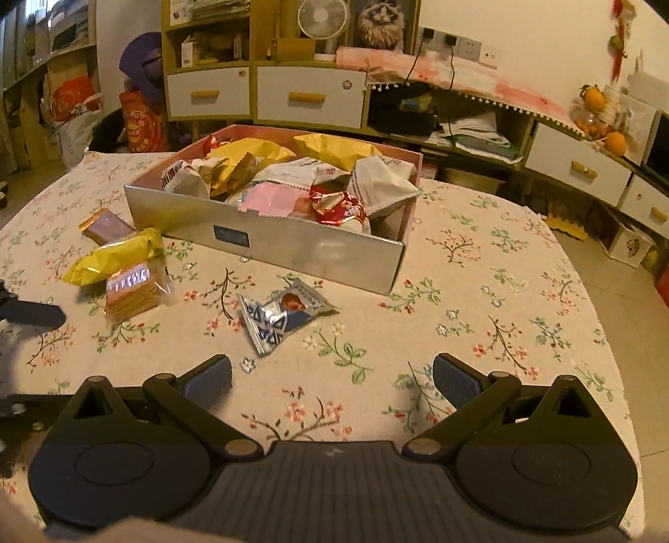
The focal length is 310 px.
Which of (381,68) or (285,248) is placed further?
(381,68)

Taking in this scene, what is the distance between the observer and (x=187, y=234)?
243 millimetres

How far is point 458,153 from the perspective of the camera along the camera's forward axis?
34.58 inches

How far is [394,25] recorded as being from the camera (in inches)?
33.03

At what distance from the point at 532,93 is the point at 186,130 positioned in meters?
1.347

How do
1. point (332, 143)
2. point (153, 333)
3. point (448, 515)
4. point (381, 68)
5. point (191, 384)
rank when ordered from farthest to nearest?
point (381, 68) → point (332, 143) → point (153, 333) → point (191, 384) → point (448, 515)

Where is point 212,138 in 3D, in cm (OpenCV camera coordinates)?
(-14.7, -17.9, 33.5)

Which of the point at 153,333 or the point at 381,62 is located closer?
the point at 153,333

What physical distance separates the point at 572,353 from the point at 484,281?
0.101 metres

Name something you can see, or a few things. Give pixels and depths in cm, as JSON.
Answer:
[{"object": "fan", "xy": [322, 18], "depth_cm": 77.3}, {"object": "silver box", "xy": [292, 244], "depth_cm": 21.6}, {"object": "yellow bag", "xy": [114, 257], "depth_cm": 19.1}, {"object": "orange cracker pack", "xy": [131, 287], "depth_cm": 17.9}, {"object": "brown bar", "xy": [106, 225], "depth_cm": 25.4}, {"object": "floral cloth", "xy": [480, 292], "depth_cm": 23.3}]

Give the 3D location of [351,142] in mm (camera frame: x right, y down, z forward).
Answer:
(21, -150, 304)

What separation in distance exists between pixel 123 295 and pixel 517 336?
0.280 metres

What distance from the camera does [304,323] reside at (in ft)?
0.648

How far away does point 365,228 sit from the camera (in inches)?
8.63

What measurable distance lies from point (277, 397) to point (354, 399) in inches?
1.65

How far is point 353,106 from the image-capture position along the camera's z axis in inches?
34.70

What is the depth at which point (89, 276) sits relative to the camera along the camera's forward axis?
0.181m

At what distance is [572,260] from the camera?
856mm
